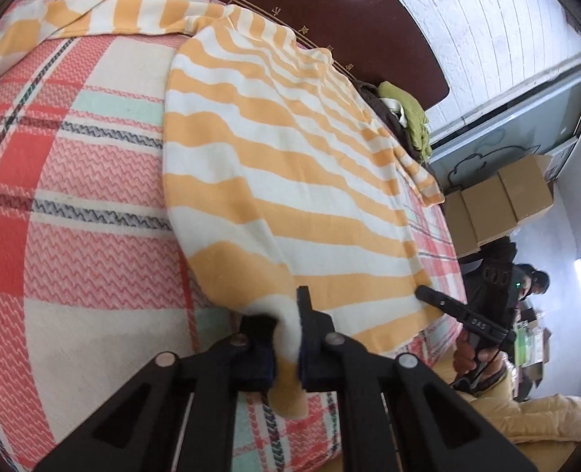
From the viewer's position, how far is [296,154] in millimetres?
198

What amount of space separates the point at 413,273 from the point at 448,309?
6.9cm

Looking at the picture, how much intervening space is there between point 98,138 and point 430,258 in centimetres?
48.7

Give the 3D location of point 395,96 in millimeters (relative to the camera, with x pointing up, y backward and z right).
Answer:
(352, -486, 265)

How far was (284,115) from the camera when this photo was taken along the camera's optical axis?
203 mm

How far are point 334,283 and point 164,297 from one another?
12.0 centimetres

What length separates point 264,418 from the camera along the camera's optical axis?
0.105 meters

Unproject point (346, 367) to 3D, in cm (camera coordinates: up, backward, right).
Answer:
(-4.2, -6.7, 1.8)

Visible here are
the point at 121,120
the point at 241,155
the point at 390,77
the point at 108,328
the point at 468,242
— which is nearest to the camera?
the point at 108,328

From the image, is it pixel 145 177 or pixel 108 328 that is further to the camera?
pixel 145 177

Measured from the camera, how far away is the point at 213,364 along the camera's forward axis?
67 millimetres

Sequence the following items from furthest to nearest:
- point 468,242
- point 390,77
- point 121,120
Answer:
1. point 468,242
2. point 390,77
3. point 121,120

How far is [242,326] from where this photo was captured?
0.294 feet

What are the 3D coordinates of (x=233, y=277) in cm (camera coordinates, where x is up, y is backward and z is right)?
(-1.8, -10.0, -2.5)

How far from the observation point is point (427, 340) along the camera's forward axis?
0.885 ft

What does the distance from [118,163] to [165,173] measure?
0.096 ft

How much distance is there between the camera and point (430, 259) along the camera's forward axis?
38.9cm

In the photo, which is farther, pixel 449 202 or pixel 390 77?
pixel 449 202

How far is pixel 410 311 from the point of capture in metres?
0.234

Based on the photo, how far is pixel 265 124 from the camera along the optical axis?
184 millimetres

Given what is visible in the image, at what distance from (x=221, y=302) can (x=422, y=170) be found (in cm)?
51.0

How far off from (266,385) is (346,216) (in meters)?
0.173

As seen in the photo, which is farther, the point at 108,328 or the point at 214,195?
the point at 214,195
